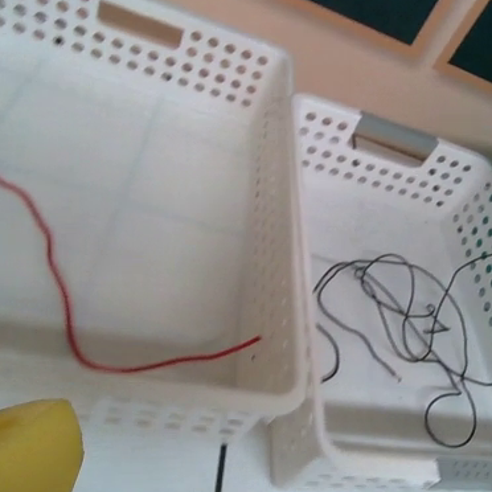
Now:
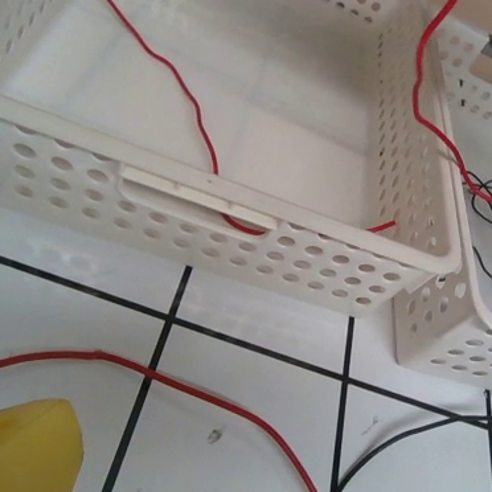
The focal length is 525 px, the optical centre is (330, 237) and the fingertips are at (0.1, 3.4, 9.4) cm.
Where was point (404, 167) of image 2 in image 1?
[269, 274]
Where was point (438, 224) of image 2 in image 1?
[289, 349]
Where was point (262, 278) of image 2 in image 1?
[112, 428]
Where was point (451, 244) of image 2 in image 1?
[297, 374]
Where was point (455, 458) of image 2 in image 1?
out of view
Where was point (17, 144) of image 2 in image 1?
out of view
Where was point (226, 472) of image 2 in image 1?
out of view
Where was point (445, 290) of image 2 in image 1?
[299, 419]
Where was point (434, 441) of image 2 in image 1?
out of view
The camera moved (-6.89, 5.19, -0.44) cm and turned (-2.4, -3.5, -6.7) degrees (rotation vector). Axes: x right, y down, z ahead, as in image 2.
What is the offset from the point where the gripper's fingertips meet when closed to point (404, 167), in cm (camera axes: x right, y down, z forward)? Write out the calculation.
In image 1: (269, 274)
Lens distortion: small
Corrected for the turn = (269, 274) rotated by (2.4, 3.5, 6.7) degrees = (299, 246)
Parallax in x = 299 - 404 = -105 px
Pixels from centre = 299 - 330 = -31 px
Depth = (focal length * move right - pixels from centre * move ahead) / parallax = (525 * (-6.89) - (-31) * (-0.44)) / (-105) = (-3617.25 - 13.64) / (-105) = -3630.89 / (-105) = 34.6 cm
Right of the camera = (x - centre x) * depth / focal length = (404 - 330) * 34.6 / 525 = 4.9 cm
Down from the camera = (y - centre y) * depth / focal length = (167 - 237) * 34.6 / 525 = -4.6 cm
Offset = (right, down, depth) - fingertips = (4.9, -4.6, 34.6) - (0.1, 3.4, 9.4) = (4.8, -8.0, 25.2) cm
Between the fingers? no
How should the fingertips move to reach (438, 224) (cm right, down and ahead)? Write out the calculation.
In image 1: (289, 349)
Lens distortion: small
Corrected for the turn = (289, 349) rotated by (2.4, 3.5, 6.7) degrees = (310, 322)
Parallax in x = 310 - 438 = -128 px
Pixels from centre = 310 - 330 = -20 px
Depth = (focal length * move right - pixels from centre * move ahead) / parallax = (525 * (-6.89) - (-20) * (-0.44)) / (-128) = (-3617.25 - 8.8) / (-128) = -3626.05 / (-128) = 28.3 cm
Right of the camera = (x - centre x) * depth / focal length = (438 - 330) * 28.3 / 525 = 5.8 cm
Down from the camera = (y - centre y) * depth / focal length = (224 - 237) * 28.3 / 525 = -0.7 cm
Offset = (right, down, depth) - fingertips = (5.8, -0.7, 28.3) - (0.1, 3.4, 9.4) = (5.7, -4.1, 18.9) cm
Between the fingers? no
